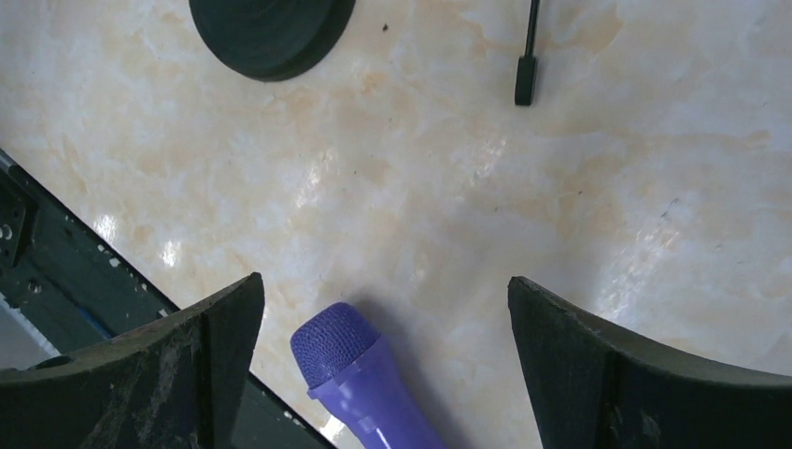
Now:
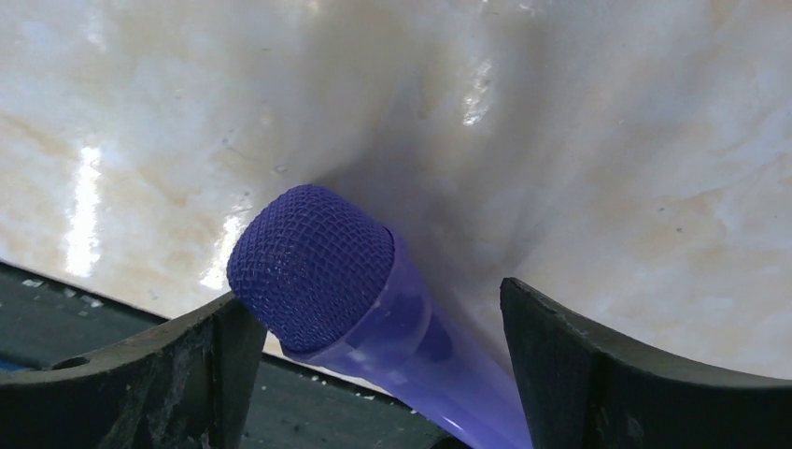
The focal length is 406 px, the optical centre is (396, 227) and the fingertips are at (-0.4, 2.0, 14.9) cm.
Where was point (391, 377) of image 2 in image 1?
[363, 424]
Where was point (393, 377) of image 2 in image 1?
[365, 424]
